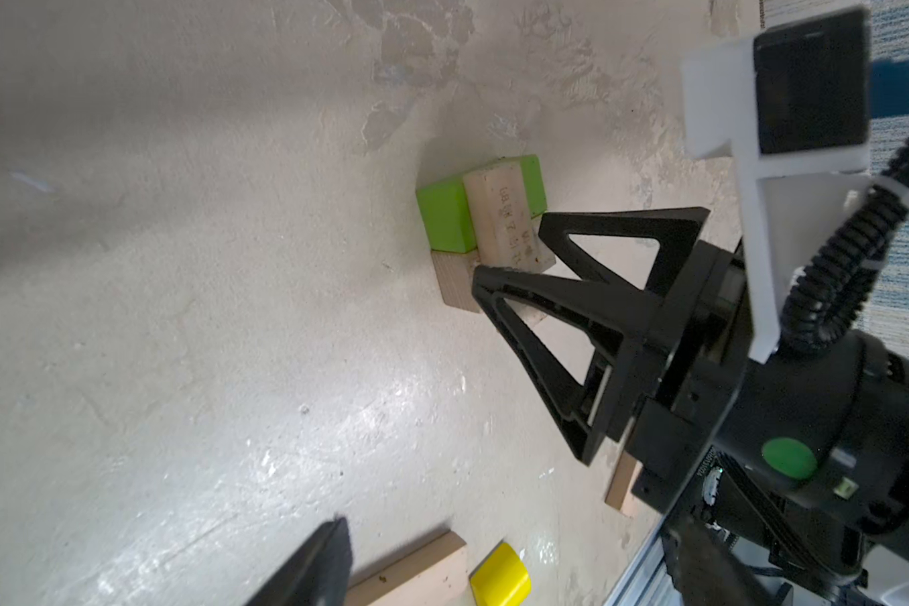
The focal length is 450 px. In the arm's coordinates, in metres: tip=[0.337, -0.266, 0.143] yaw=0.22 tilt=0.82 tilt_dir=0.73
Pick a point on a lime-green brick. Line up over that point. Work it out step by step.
Lime-green brick: at (444, 204)
Where the gripper would land: (295, 352)
Error right in the picture: about 0.062 m
Error up in the picture: about 0.057 m
Picture right, in the arm's axes = (cos(yaw), sin(yaw)) = (cos(0.22), sin(0.22)) = (0.976, 0.218)
Picture up, in the arm's axes = (-sin(yaw), cos(yaw)) = (-0.218, 0.976)
Move = error right * picture right + error up * picture up = 0.062 * (0.976, 0.218) + 0.057 * (-0.218, 0.976) = (0.048, 0.069) m
Goal = tip + move = (0.337, -0.266) + (0.048, 0.069) = (0.385, -0.197) m
Length of the move = sqrt(0.048^2 + 0.069^2) = 0.084 m
Already lined up (within 0.02 m)? 0.084 >= 0.02, so no
